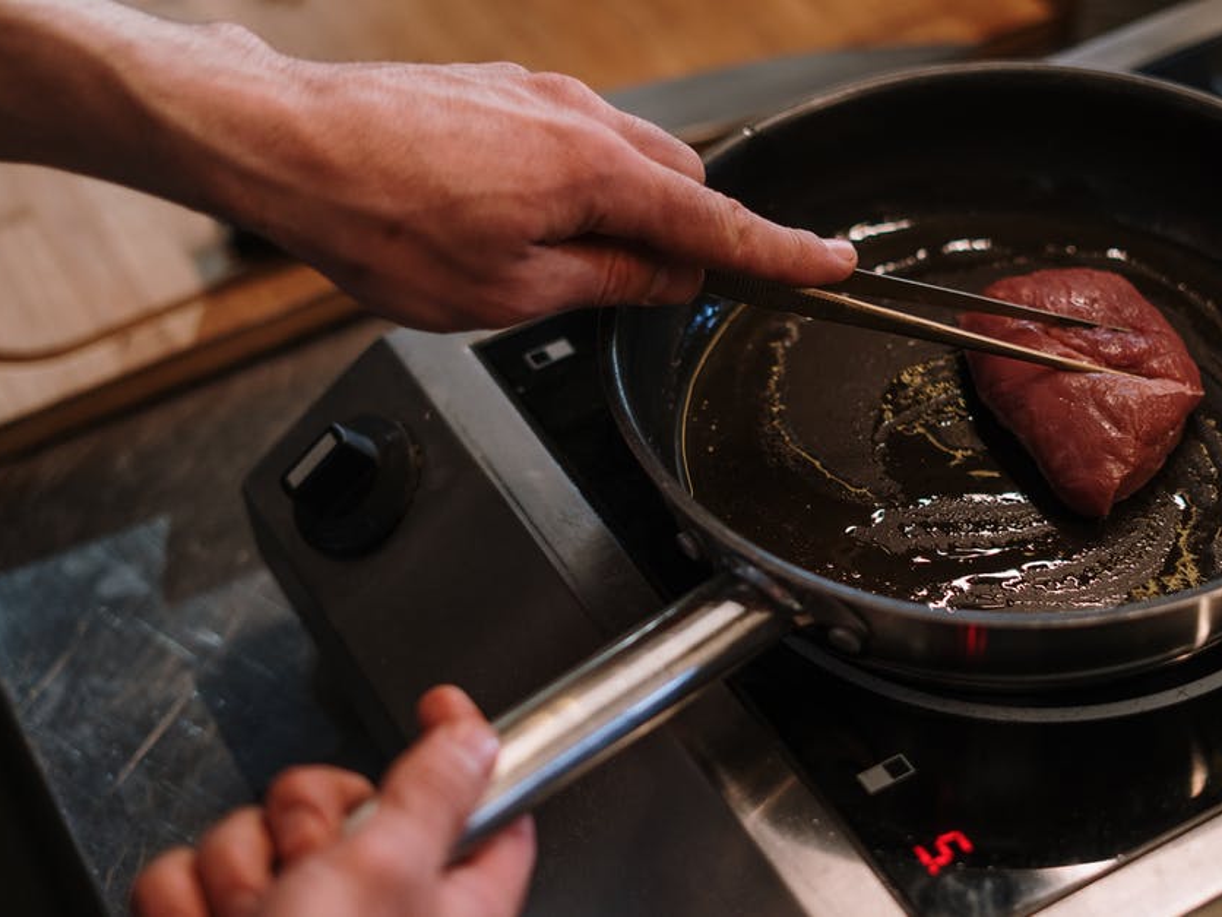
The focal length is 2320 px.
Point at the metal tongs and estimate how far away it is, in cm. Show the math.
Location: (901, 321)
Edge pixels: (708, 278), (1124, 373)
Apparent span = √((1124 - 708)² + (373 - 278)²) = 427 px
True span ≈ 14.2 cm
Distance = focal length × true span / apparent span = 2320 × 14.2 / 427 = 77.2 cm
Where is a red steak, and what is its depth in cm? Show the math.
Location: (1088, 407)
Edge pixels: (1032, 274), (1139, 487)
Apparent span = √((1139 - 1032)² + (487 - 274)²) = 238 px
True span ≈ 8.2 cm
Distance = focal length × true span / apparent span = 2320 × 8.2 / 238 = 79.9 cm
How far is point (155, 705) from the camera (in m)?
0.903
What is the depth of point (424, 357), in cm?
84.5
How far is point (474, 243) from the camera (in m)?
0.711
